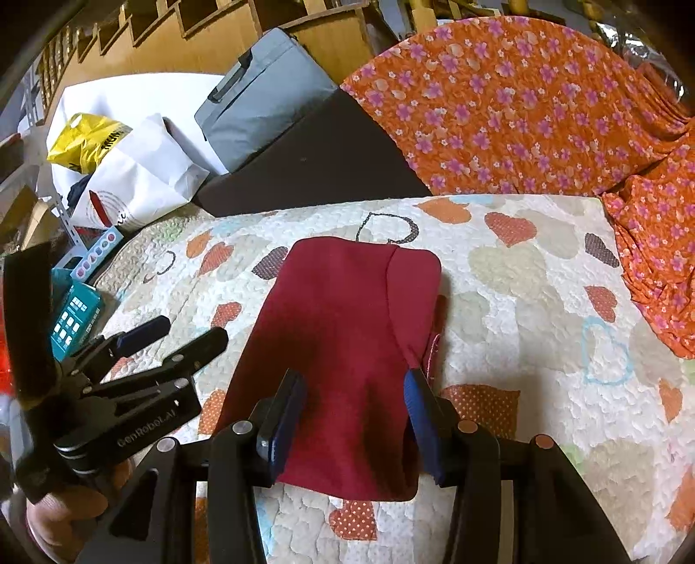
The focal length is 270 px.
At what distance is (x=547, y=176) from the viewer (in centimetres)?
37.7

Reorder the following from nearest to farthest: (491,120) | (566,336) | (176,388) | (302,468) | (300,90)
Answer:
(176,388) → (302,468) → (566,336) → (491,120) → (300,90)

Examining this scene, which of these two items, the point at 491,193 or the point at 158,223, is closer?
the point at 491,193

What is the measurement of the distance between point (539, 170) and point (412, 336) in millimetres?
466

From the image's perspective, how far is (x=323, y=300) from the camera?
25.7 cm

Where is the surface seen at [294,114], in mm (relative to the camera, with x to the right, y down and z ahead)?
(-121, -429, 472)

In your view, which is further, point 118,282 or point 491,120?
point 118,282

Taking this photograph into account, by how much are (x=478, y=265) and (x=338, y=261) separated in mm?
185

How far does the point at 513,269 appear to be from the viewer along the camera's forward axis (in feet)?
0.991

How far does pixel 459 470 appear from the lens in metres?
0.063

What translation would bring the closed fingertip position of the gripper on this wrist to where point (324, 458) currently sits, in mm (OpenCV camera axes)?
(-18, 67, 33)

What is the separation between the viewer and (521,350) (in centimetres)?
23.5

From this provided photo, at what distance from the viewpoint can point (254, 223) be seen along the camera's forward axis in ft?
1.829

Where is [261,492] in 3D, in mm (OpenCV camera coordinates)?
(-79, 166, 191)

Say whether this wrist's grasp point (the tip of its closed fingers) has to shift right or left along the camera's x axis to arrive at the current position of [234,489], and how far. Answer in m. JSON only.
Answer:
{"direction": "left", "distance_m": 0.030}

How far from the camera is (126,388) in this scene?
0.100 meters

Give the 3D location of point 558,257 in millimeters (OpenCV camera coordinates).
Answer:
(299, -72, 292)

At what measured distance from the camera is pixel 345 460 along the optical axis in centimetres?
15.6

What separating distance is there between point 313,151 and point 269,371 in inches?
18.68

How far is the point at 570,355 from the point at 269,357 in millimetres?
309

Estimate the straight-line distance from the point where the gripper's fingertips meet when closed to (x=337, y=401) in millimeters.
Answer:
65

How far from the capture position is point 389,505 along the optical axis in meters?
0.172

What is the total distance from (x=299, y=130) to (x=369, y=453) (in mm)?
576

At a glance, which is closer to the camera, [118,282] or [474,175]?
[474,175]

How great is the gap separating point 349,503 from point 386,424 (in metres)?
0.088

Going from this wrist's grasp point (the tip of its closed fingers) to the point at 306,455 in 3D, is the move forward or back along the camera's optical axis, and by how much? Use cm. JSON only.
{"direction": "forward", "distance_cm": 3.8}

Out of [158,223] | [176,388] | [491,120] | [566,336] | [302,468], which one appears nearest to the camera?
[176,388]
